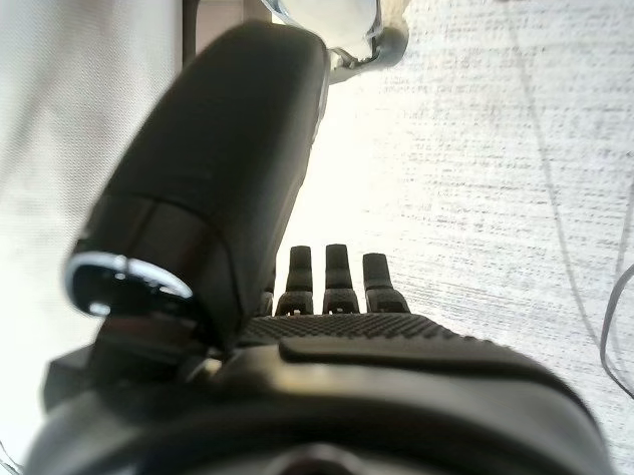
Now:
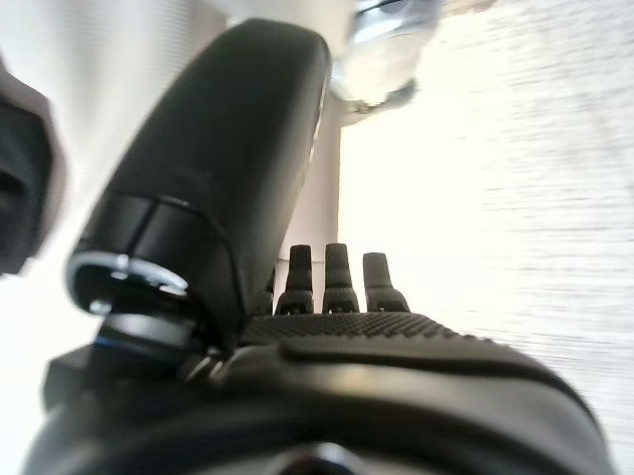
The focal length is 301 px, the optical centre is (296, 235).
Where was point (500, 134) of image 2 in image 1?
[431, 87]
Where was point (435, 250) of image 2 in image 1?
[366, 197]
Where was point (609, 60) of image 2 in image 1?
[538, 20]
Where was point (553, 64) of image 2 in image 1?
[486, 19]
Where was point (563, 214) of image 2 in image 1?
[477, 172]
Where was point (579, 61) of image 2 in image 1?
[510, 18]
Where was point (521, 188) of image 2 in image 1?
[444, 143]
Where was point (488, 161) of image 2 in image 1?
[418, 114]
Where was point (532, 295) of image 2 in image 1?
[443, 246]
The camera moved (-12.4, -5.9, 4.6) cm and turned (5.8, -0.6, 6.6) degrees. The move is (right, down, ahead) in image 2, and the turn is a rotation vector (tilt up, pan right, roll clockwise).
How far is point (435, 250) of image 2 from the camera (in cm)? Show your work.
In image 1: (366, 197)
Lens distortion: small
Without the rotation = (366, 197) rotated by (-5.8, 0.6, -6.6) degrees = (366, 220)
Parallax in x = 366 − 435 = -69 px
Pixels from centre = 366 − 296 = 70 px
Depth = (focal length × move right − pixels from centre × move ahead) / parallax = (301 × (-12.4) − 70 × 4.6) / (-69) = (-3732.4 − 322) / (-69) = -4054.4 / (-69) = 58.8 cm
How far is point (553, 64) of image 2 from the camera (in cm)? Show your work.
In image 1: (486, 19)
Lens distortion: small
Without the rotation = (486, 19) rotated by (-5.8, 0.6, -6.6) degrees = (455, 42)
Parallax in x = 455 − 553 = -98 px
Pixels from centre = 455 − 296 = 159 px
Depth = (focal length × move right − pixels from centre × move ahead) / parallax = (301 × (-12.4) − 159 × 4.6) / (-98) = (-3732.4 − 731.4) / (-98) = -4463.8 / (-98) = 45.5 cm
